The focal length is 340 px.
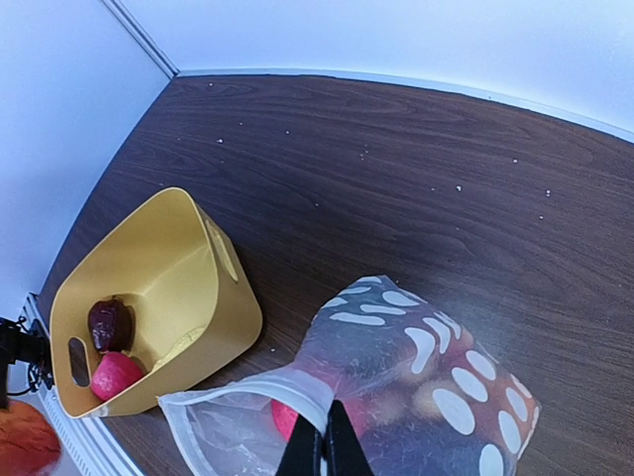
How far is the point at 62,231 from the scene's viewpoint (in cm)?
70.3

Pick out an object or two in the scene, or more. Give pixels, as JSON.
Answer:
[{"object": "zipper", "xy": [238, 390]}]

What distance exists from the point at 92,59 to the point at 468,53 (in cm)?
83.5

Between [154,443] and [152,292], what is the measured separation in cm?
23.1

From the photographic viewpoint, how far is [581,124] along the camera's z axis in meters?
0.349

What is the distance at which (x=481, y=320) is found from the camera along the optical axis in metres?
0.310

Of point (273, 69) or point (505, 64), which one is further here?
point (273, 69)

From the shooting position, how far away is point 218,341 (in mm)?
320

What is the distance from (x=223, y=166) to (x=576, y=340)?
1.806ft

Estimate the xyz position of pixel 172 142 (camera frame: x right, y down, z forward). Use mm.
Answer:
(-308, -193, 631)

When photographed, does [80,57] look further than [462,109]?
Yes

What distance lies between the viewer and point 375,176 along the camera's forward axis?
0.426 meters

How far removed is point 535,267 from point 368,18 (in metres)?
0.405

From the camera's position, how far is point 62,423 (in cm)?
43.5

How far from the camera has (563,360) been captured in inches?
10.25

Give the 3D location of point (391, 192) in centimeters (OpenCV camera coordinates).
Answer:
(8.6, -5.3, 40.8)

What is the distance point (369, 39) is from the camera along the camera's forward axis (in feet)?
1.500

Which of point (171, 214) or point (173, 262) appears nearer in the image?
point (171, 214)
